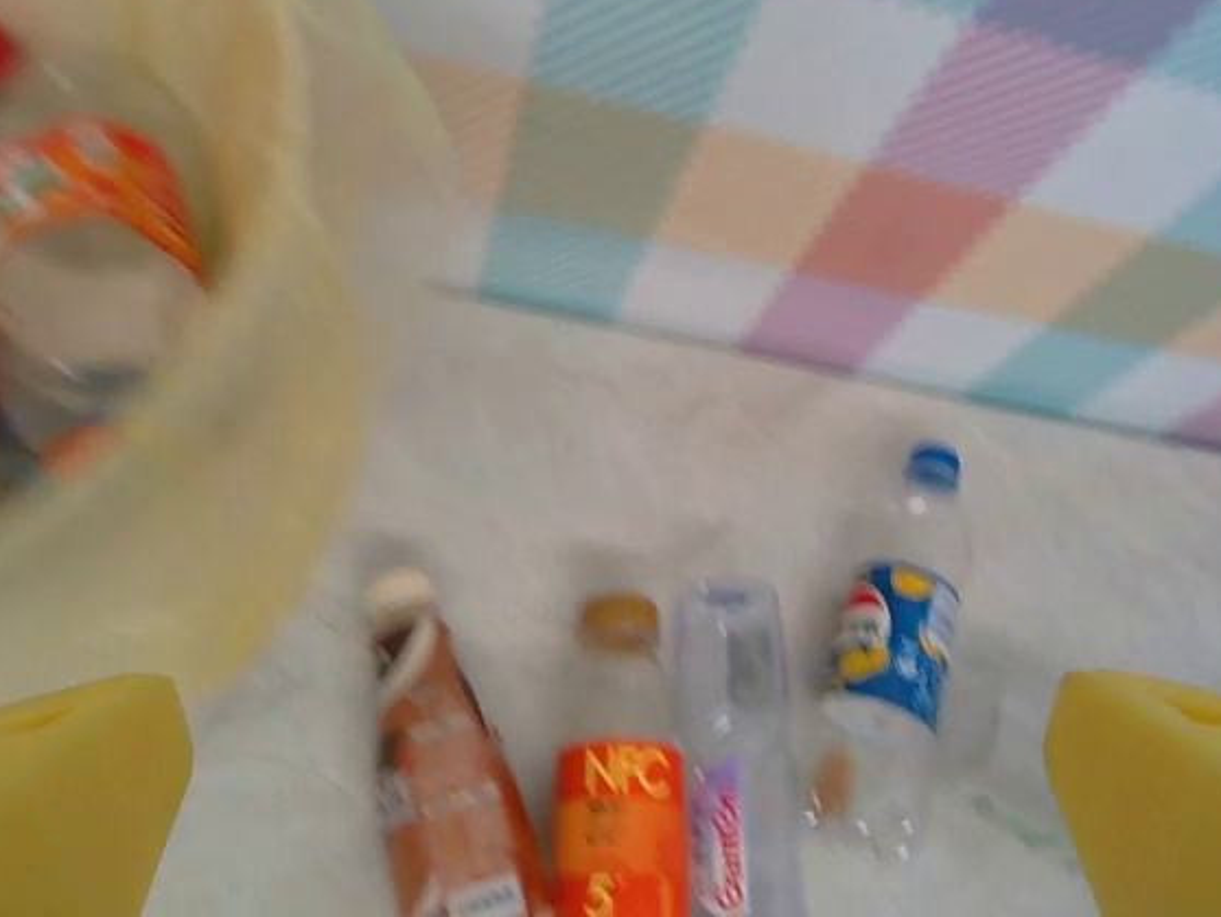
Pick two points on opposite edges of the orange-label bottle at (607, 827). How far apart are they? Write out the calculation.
True size ≈ 5.5 cm
Edge pixels: (554, 827), (685, 827)
Apparent size = 685 - 554 = 131 px
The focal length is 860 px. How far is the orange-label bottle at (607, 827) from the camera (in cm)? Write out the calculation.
Depth = focal length · true size / apparent size = 860 · 5.5 / 131 = 36.1 cm
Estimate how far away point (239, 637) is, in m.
0.232
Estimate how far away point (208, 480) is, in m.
0.155
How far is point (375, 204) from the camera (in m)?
0.190
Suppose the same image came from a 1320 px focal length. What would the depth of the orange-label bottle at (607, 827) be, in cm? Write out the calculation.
Depth = focal length · true size / apparent size = 1320 · 5.5 / 131 = 55.4 cm
